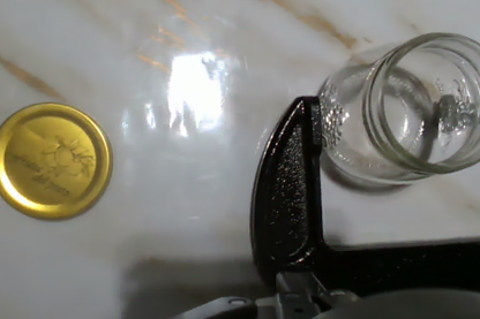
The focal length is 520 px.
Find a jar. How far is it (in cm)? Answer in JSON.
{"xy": [415, 98], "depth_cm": 34.1}
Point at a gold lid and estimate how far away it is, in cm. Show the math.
Pixel: (52, 152)
Endpoints: (50, 104), (50, 218)
Apparent size = 218 - 104 = 114 px
Real size ~ 7.0 cm
Distance from the camera = focal length * real size / apparent size = 520 * 7.0 / 114 = 31.9 cm
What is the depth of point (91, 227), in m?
0.328
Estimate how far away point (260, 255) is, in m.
0.325
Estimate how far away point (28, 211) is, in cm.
31.8
